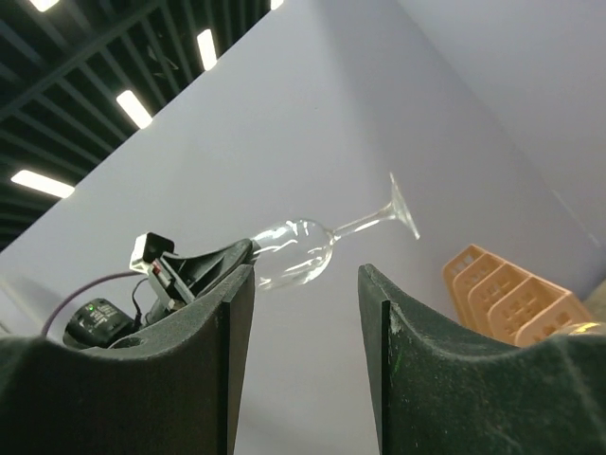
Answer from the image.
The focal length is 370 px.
Input: Less than 1300 mm between the lens and the surface at column 442, row 48?
A. No
B. Yes
Output: B.
Input: Estimate the camera's range to the surface at column 182, row 247.
A. 785 mm
B. 544 mm
Output: A.
Input: Distance of the surface at column 435, row 136 from the lens?
A. 1365 mm
B. 806 mm
C. 2311 mm
Output: B.
Input: Is the surface at column 201, row 219 out past 1600 mm from the camera?
A. No
B. Yes
Output: A.
